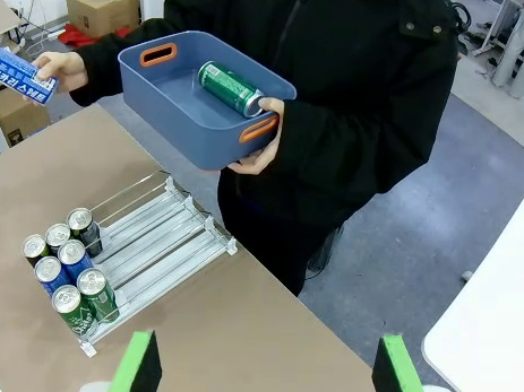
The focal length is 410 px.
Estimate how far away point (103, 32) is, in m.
2.712
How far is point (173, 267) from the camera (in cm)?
83.1
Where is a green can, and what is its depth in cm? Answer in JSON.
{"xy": [230, 87], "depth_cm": 68.0}
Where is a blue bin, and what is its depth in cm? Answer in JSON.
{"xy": [172, 107], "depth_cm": 58.4}
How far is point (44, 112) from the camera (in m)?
1.984
